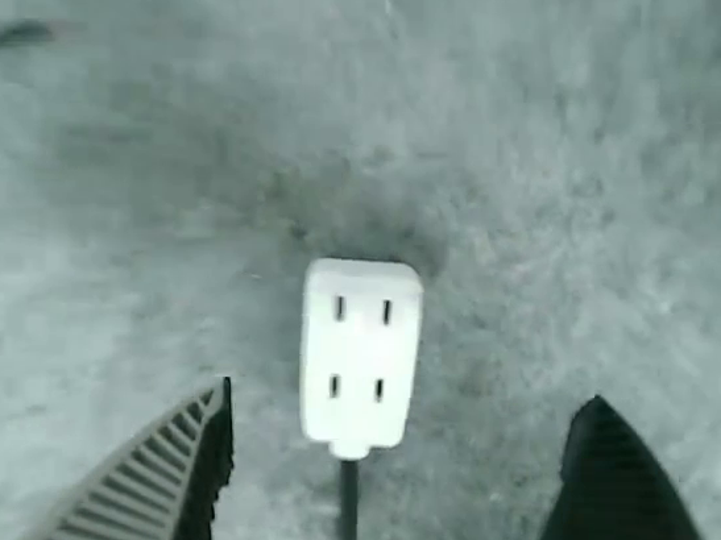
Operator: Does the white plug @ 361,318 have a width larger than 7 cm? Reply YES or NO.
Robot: NO
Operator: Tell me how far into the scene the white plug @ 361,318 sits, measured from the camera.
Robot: 0.163 m
